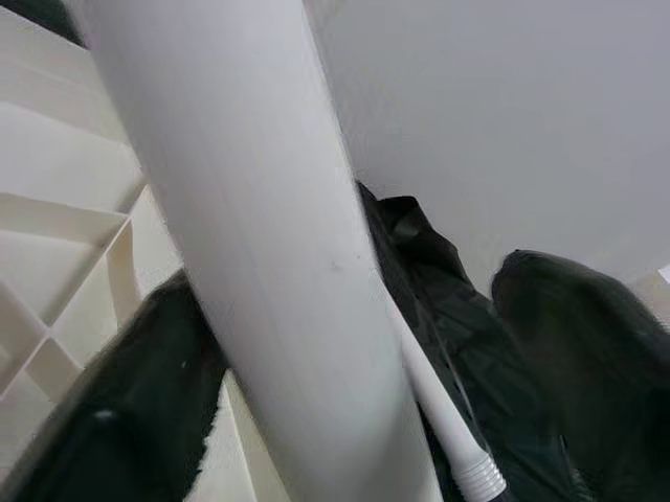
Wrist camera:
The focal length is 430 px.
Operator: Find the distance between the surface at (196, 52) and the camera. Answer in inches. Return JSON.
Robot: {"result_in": 2.3}
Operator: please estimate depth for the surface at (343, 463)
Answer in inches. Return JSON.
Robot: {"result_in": 3.0}
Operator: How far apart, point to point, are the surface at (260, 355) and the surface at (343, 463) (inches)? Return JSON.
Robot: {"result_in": 1.0}
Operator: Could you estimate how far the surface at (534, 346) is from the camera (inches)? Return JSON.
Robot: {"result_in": 3.2}
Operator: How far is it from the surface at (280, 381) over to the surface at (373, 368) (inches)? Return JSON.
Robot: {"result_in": 0.6}
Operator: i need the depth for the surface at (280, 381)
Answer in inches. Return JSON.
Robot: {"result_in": 2.8}
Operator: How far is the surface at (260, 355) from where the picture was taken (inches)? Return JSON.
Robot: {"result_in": 2.8}
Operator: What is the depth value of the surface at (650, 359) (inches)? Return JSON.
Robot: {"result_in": 2.3}
